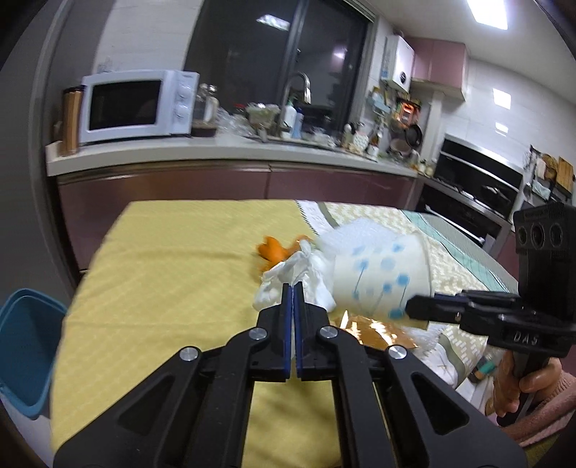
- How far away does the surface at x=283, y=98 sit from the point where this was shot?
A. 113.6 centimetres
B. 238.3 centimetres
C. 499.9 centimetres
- A.
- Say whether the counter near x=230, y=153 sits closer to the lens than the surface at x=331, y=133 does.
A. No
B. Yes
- B.
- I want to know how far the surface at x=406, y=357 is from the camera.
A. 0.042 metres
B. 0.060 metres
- B.
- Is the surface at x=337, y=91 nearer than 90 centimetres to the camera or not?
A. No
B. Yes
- A.
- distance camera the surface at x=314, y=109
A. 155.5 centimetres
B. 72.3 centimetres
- A.
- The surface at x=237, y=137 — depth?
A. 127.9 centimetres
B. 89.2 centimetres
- B.
